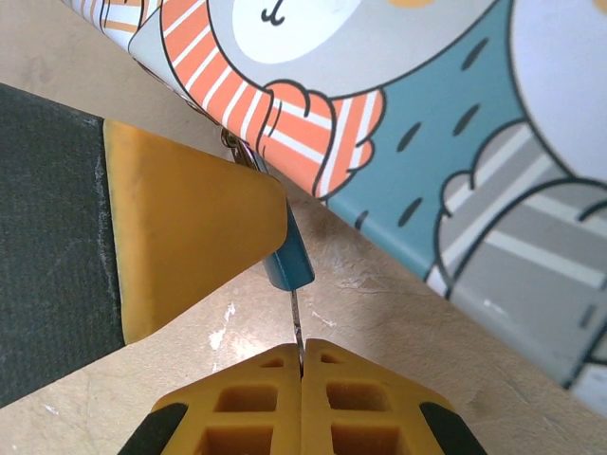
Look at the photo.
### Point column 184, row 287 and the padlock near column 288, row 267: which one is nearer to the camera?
Pretty sure it's point column 184, row 287.

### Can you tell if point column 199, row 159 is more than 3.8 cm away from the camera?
Yep.

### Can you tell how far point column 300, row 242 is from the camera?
Looks like 8.9 cm.

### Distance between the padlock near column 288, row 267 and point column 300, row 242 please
It's about 0.7 cm.

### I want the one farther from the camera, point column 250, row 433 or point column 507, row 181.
Point column 250, row 433.

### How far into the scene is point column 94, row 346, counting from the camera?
I'd estimate 5.8 cm.

